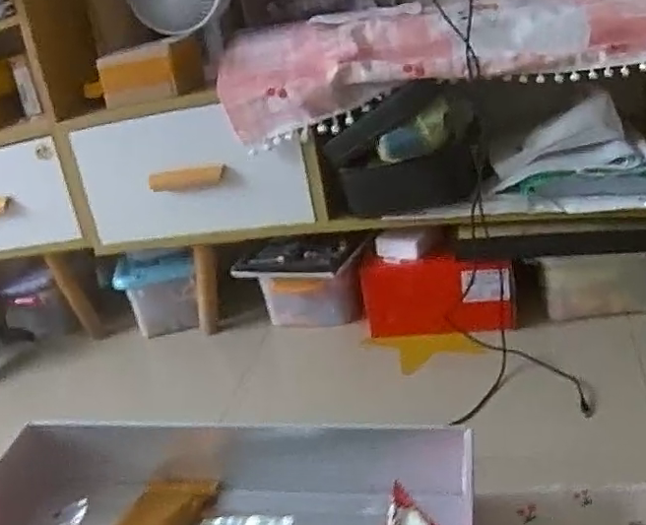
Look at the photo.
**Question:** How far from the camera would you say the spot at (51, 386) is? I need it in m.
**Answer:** 1.191 meters

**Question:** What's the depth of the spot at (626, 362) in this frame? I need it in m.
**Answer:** 0.980 meters

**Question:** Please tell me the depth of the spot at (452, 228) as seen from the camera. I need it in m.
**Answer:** 1.102 meters

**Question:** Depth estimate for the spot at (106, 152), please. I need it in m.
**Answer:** 1.096 meters

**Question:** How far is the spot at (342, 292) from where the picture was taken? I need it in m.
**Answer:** 1.163 meters

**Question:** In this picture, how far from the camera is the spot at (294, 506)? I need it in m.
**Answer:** 0.367 meters

